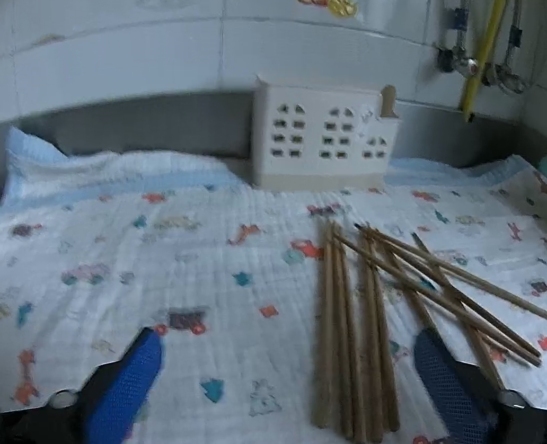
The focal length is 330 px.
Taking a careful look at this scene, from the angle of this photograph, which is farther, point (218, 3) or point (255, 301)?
point (218, 3)

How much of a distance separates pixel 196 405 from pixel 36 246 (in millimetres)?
264

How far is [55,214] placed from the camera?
0.35 metres

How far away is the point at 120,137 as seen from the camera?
42.7cm

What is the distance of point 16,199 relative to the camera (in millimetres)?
381

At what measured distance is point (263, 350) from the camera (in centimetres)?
22.2

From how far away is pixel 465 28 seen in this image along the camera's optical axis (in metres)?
0.41

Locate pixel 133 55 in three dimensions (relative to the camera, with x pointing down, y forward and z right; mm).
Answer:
(-235, 387, -198)

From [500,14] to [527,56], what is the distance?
0.578 ft

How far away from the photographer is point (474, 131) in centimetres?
53.5

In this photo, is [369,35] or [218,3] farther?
[369,35]

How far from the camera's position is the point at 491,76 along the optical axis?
0.48 metres

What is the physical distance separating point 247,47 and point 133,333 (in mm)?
391

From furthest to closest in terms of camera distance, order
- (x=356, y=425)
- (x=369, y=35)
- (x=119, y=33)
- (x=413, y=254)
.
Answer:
(x=369, y=35), (x=119, y=33), (x=413, y=254), (x=356, y=425)

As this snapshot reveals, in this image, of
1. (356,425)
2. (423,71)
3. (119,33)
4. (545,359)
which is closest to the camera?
(356,425)

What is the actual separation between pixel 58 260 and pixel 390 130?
16.81 inches

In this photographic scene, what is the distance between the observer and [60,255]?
0.29 metres

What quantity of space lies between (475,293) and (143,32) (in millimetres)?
516

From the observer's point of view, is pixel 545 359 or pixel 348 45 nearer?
pixel 545 359

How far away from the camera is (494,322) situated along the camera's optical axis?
0.23 m

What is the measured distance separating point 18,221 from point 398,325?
0.45 m

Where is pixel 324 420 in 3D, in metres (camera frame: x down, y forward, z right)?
(0.124, 0.176, 0.031)

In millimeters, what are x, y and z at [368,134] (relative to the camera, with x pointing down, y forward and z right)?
(-114, 397, 120)
